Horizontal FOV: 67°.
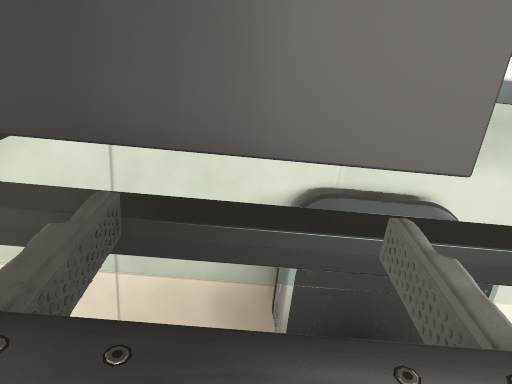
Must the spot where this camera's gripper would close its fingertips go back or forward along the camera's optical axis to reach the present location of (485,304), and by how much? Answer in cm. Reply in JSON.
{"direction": "back", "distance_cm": 5.2}

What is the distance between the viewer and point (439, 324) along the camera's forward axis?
0.11 m

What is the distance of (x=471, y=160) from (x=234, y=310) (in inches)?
43.59

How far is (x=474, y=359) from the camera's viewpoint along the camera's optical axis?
0.07m

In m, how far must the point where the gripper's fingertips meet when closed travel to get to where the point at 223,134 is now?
0.04

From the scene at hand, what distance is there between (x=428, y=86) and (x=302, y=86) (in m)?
0.05

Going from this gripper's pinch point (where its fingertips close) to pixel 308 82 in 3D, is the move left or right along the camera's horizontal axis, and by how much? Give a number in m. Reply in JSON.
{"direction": "right", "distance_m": 0.023}

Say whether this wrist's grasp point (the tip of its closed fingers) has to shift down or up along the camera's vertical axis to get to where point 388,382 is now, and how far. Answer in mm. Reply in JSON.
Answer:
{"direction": "down", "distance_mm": 18}

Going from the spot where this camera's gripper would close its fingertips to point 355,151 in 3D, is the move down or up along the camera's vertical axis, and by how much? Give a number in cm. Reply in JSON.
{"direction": "up", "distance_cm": 3.3}

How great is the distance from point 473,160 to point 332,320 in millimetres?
792

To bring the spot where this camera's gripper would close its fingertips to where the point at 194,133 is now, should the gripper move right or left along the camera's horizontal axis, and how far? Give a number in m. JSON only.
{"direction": "left", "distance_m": 0.027}

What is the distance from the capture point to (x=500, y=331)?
0.330 feet

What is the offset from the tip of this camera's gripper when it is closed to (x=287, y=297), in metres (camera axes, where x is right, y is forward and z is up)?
(0.072, 0.715, -0.224)

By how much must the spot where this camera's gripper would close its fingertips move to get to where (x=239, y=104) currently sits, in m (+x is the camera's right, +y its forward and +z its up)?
(-0.006, 0.006, 0.052)

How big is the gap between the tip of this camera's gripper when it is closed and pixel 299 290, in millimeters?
743

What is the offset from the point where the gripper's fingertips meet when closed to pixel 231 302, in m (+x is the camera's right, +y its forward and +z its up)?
(-0.074, 1.030, -0.325)

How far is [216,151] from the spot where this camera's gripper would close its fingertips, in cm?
4.0

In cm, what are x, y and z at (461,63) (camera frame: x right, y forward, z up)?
(8.6, 16.2, 5.4)

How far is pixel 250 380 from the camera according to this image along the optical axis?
6.4 centimetres

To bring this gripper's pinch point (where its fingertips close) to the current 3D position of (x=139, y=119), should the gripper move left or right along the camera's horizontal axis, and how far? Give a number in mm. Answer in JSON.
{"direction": "left", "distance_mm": 51}
